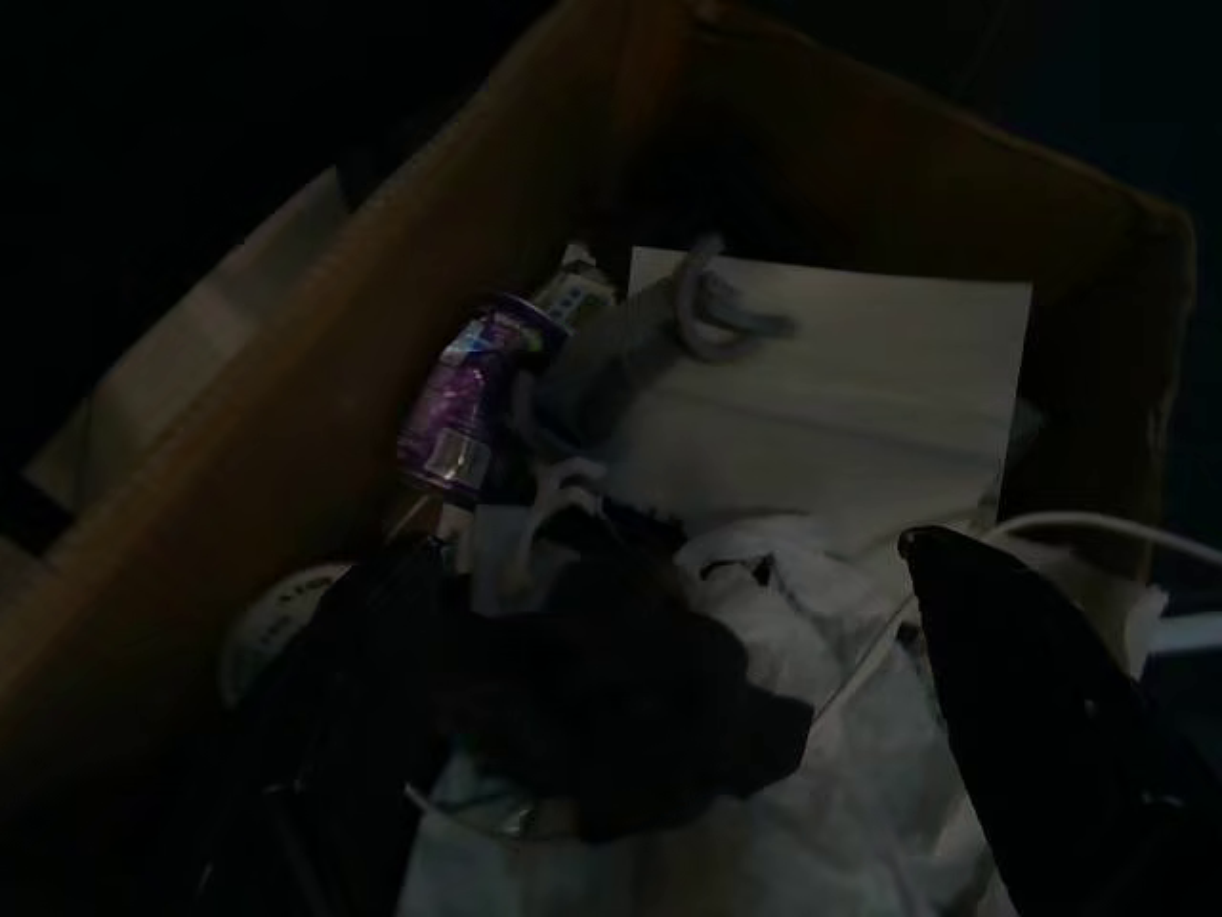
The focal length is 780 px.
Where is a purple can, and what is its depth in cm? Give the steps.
Position in the image: (451, 434)
Edges: (428, 484), (527, 303)
Apparent size = sqrt((527 - 428)^2 + (484 - 303)^2) = 206 px
Physical size ≈ 9.8 cm
Distance from the camera = focal length * physical size / apparent size = 780 * 9.8 / 206 = 37.1 cm
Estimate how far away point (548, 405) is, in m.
0.37
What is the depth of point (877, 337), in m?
0.39
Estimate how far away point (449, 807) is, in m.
0.30
